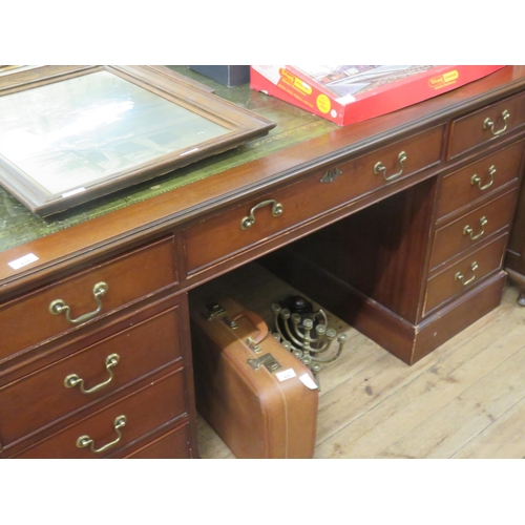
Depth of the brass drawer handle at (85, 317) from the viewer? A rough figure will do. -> Roughly 1.8 m from the viewpoint.
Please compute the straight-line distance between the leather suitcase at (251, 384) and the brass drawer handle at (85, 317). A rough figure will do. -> Straight line: 0.5 m.
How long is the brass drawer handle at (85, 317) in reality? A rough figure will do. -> It's 0.1 m long.
